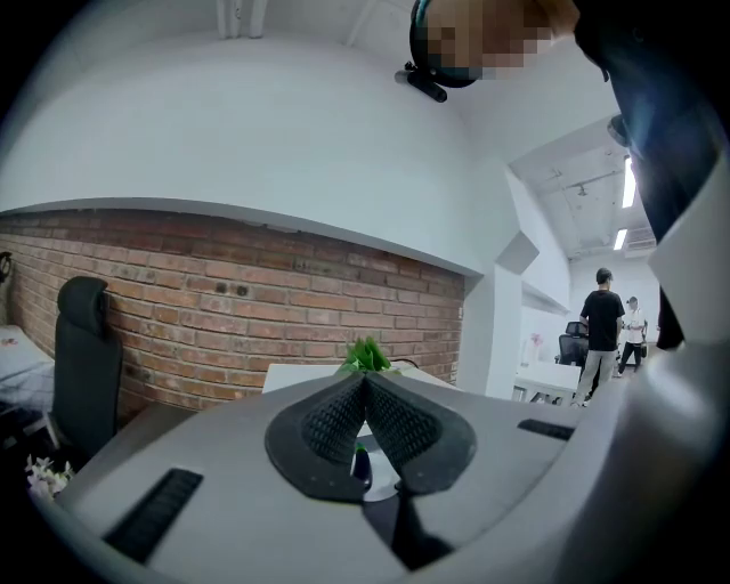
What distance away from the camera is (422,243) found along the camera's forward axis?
2.082 feet

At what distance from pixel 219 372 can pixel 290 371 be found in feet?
0.976

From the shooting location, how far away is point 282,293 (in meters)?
0.542

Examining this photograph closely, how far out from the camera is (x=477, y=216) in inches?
33.52

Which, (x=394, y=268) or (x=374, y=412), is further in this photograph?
(x=394, y=268)

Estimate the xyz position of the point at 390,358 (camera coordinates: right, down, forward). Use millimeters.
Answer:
(113, 290, 694)

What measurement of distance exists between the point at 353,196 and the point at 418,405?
586mm

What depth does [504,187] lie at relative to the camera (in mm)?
705

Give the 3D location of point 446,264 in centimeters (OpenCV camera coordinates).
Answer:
(37.4, -11.9, 73.1)

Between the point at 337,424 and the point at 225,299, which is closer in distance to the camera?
the point at 337,424

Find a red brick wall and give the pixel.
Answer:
(228,297)

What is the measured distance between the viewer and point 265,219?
46.2 cm

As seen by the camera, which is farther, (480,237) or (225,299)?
(480,237)

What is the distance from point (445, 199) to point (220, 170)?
0.902 meters

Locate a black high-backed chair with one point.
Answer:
[84,343]

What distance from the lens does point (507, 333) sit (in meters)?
0.788

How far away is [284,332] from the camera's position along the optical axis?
0.535m

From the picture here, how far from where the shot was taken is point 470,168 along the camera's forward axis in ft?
2.976

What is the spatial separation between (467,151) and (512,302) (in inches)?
43.37
